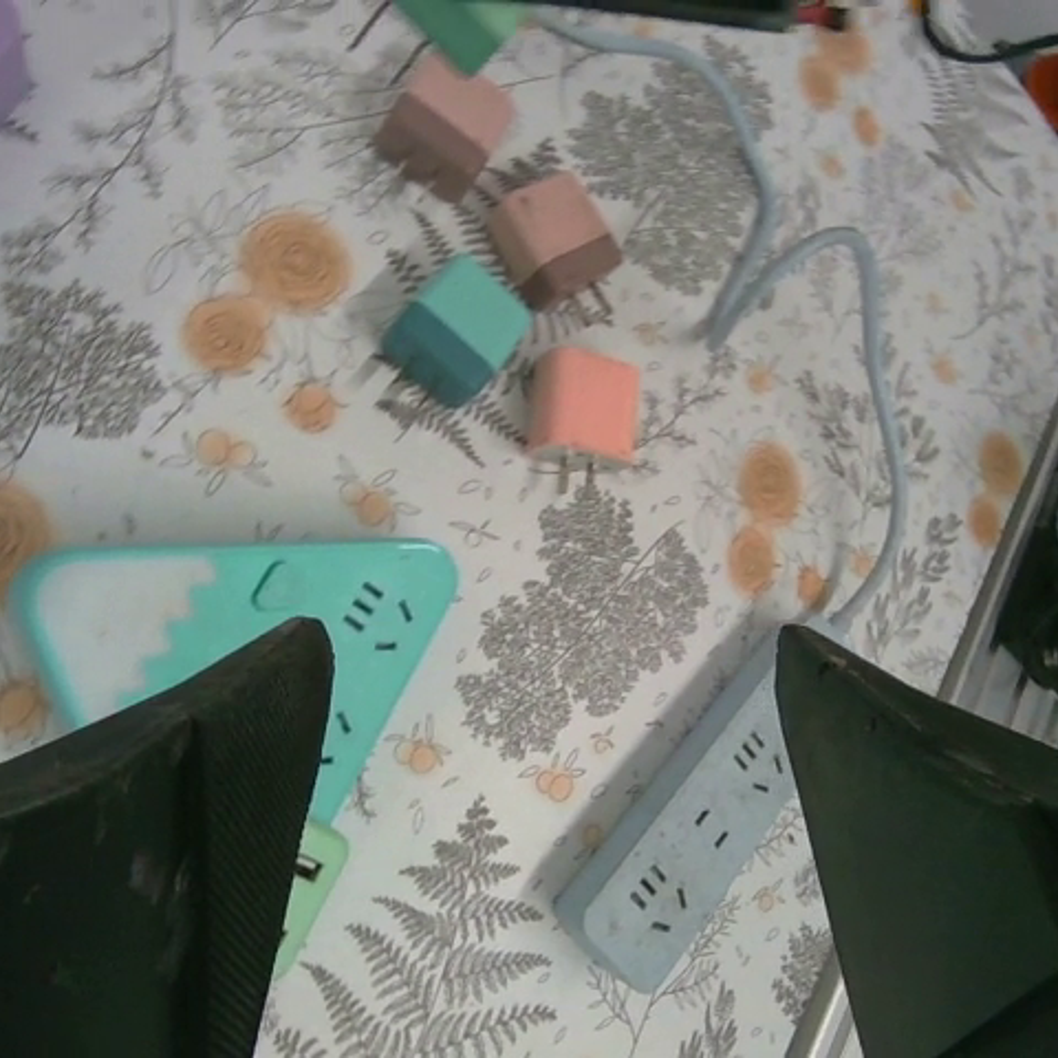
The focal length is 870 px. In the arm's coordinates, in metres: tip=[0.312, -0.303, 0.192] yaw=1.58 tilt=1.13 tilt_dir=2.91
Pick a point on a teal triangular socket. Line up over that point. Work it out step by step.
Teal triangular socket: at (221, 629)
Where the gripper would land: (350, 670)
Gap right in the image ≈ -0.041 m
Gap up in the image ≈ 0.011 m
Image right, in the arm's axes = (cos(yaw), sin(yaw)) = (cos(1.58), sin(1.58)) = (-0.009, 1.000)
Image up, in the arm's axes = (-sin(yaw), cos(yaw)) = (-1.000, -0.009)
Move = gap right × image right + gap up × image up = -0.041 × (-0.009, 1.000) + 0.011 × (-1.000, -0.009) = (-0.011, -0.041) m
Goal = tip + move = (0.312, -0.303) + (-0.011, -0.041) = (0.301, -0.344) m
Length of the move = √((-0.011)² + (-0.041)²) = 0.042 m
Lined up to begin with (within 0.02 m)? 0.042 ≥ 0.02, so no
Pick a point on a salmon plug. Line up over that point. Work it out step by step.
Salmon plug: at (580, 404)
Where the gripper would land: (350, 670)
Gap right in the image ≈ 0.089 m
Gap up in the image ≈ 0.107 m
Image right, in the arm's axes = (cos(yaw), sin(yaw)) = (cos(1.58), sin(1.58)) = (-0.009, 1.000)
Image up, in the arm's axes = (-sin(yaw), cos(yaw)) = (-1.000, -0.009)
Move = gap right × image right + gap up × image up = 0.089 × (-0.009, 1.000) + 0.107 × (-1.000, -0.009) = (-0.108, 0.088) m
Goal = tip + move = (0.312, -0.303) + (-0.108, 0.088) = (0.204, -0.215) m
Length of the move = √((-0.108)² + 0.088²) = 0.139 m
Lined up to begin with (within 0.02 m)? 0.139 ≥ 0.02, so no
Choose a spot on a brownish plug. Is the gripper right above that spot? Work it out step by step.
Brownish plug: at (552, 236)
Where the gripper would land: (350, 670)
Gap right in the image ≈ 0.076 m
Gap up in the image ≈ 0.176 m
Image right, in the arm's axes = (cos(yaw), sin(yaw)) = (cos(1.58), sin(1.58)) = (-0.009, 1.000)
Image up, in the arm's axes = (-sin(yaw), cos(yaw)) = (-1.000, -0.009)
Move = gap right × image right + gap up × image up = 0.076 × (-0.009, 1.000) + 0.176 × (-1.000, -0.009) = (-0.177, 0.074) m
Goal = tip + move = (0.312, -0.303) + (-0.177, 0.074) = (0.135, -0.229) m
Length of the move = √((-0.177)² + 0.074²) = 0.192 m
Lined up (within 0.02 m)? 0.192 ≥ 0.02, so no
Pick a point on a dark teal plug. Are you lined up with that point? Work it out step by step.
Dark teal plug: at (457, 331)
Where the gripper would land: (350, 670)
Gap right in the image ≈ 0.036 m
Gap up in the image ≈ 0.127 m
Image right, in the arm's axes = (cos(yaw), sin(yaw)) = (cos(1.58), sin(1.58)) = (-0.009, 1.000)
Image up, in the arm's axes = (-sin(yaw), cos(yaw)) = (-1.000, -0.009)
Move = gap right × image right + gap up × image up = 0.036 × (-0.009, 1.000) + 0.127 × (-1.000, -0.009) = (-0.127, 0.035) m
Goal = tip + move = (0.312, -0.303) + (-0.127, 0.035) = (0.185, -0.268) m
Length of the move = √((-0.127)² + 0.035²) = 0.132 m
Lined up (within 0.02 m)? 0.132 ≥ 0.02, so no
